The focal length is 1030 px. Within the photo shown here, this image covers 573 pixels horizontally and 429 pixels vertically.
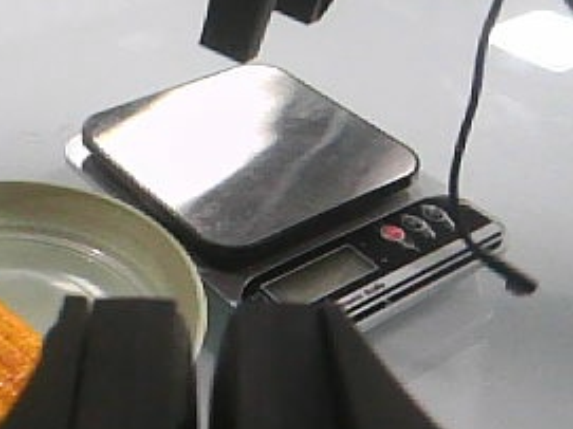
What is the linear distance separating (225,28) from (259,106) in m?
0.189

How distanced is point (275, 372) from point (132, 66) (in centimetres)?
60.2

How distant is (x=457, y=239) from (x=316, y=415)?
16.61 inches

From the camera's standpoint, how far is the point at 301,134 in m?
0.553

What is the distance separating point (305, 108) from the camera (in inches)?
22.60

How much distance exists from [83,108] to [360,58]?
0.198m

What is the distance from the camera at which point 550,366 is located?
479 millimetres

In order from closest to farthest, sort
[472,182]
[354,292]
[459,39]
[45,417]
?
[45,417] → [354,292] → [472,182] → [459,39]

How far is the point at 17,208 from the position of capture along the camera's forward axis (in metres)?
0.514

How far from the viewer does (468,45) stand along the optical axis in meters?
0.737

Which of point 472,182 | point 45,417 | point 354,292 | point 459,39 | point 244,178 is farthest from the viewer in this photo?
point 459,39

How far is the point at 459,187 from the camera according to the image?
591 millimetres

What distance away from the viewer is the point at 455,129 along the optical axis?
2.106 feet

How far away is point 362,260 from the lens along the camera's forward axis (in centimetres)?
49.1

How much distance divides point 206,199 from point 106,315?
15.36 inches

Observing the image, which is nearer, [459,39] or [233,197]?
[233,197]

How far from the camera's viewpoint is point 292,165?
0.528 meters

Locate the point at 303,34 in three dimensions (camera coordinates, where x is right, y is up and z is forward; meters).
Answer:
(0.012, 0.128, 0.736)

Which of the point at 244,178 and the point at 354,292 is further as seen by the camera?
the point at 244,178

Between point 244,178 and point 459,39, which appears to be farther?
point 459,39

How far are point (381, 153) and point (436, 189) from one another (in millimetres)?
33

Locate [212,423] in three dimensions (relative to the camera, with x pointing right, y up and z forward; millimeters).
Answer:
(-7, -21, 106)

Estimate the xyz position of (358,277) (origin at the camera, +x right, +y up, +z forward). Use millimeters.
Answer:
(33, -29, 481)
